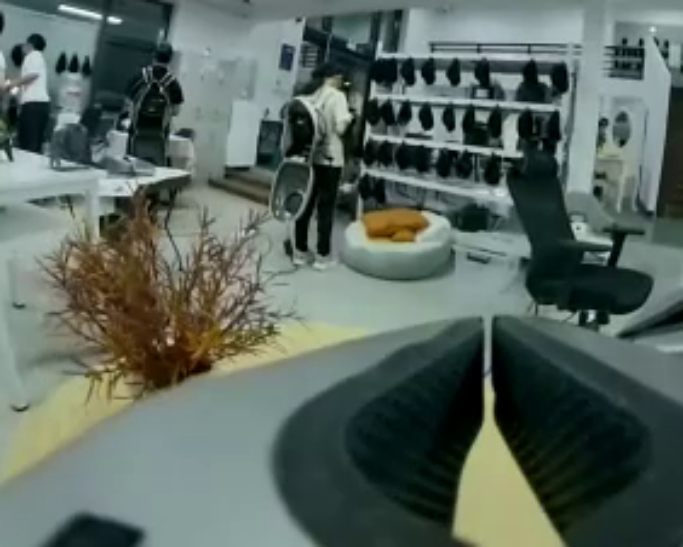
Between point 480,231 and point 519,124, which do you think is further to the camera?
point 480,231

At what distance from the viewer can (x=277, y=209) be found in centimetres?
277.9

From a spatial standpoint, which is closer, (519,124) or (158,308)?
(158,308)

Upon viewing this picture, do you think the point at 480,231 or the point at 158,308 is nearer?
the point at 158,308

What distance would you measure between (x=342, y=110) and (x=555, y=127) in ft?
5.36

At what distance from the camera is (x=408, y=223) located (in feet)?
9.78

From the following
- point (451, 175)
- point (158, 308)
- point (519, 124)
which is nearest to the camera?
point (158, 308)

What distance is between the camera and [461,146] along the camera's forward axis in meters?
2.88

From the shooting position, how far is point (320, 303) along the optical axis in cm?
241.2

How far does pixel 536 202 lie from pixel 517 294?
1.02 meters

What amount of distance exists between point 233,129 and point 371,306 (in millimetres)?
4087

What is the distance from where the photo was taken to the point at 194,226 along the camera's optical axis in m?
3.65

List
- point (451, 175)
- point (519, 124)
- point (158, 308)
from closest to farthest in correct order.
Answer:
point (158, 308), point (519, 124), point (451, 175)

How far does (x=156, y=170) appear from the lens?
2.29 m

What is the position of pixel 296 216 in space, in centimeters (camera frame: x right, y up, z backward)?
(-32.4, 39.1, -270.9)

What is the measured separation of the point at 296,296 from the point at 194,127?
3.56 meters

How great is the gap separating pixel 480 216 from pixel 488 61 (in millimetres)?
1474

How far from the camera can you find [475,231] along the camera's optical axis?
3.20 m

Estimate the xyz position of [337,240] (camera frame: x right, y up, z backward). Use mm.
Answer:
(-36, 281, -3348)

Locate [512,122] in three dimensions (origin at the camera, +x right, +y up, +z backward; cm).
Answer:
(135.2, 119.7, -256.6)

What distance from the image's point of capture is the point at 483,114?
2.71 meters

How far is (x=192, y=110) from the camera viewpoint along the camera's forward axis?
4.76 metres

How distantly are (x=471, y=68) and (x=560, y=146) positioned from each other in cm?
106.4
